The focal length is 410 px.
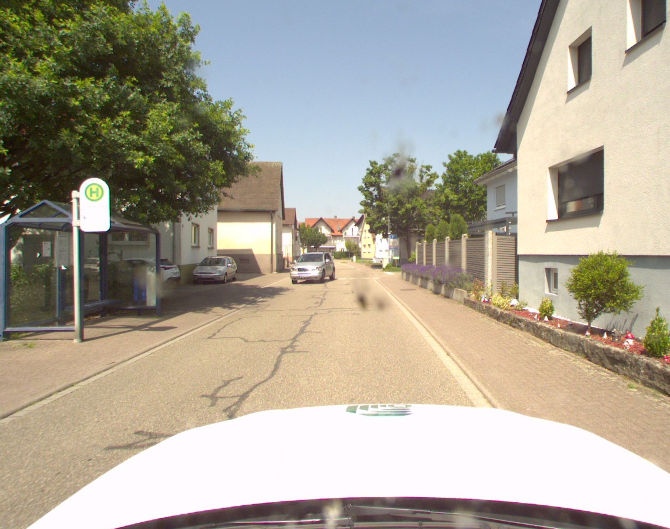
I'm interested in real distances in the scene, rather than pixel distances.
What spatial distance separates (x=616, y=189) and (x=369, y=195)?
31.6 meters

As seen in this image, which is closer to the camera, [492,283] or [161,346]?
[161,346]

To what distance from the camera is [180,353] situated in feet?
23.2

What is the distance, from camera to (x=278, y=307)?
42.3 feet

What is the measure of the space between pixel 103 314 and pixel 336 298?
23.7ft

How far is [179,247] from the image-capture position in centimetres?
2129

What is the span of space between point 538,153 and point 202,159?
10403mm

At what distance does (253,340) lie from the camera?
25.8 ft

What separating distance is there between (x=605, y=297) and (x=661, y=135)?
257 cm

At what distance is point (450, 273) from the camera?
41.9ft

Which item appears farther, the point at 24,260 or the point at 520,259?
the point at 24,260

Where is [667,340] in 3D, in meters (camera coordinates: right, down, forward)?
(4.96, 1.12, 5.62)

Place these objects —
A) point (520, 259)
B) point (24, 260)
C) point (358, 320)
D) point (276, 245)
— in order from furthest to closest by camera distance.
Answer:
point (276, 245) > point (24, 260) > point (520, 259) > point (358, 320)

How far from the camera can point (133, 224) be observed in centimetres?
1028

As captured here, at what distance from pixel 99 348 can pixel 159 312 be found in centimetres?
360

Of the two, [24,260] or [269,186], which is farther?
[269,186]

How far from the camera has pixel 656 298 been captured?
5825 millimetres

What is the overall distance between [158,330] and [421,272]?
11.0 m

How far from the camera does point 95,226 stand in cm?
771

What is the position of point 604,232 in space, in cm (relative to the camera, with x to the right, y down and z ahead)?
(496, -57, 697)

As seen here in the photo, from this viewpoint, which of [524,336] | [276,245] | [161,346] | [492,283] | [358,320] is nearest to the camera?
[524,336]

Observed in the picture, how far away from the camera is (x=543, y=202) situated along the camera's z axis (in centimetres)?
913

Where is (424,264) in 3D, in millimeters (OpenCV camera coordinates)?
(4698, -7, 20629)
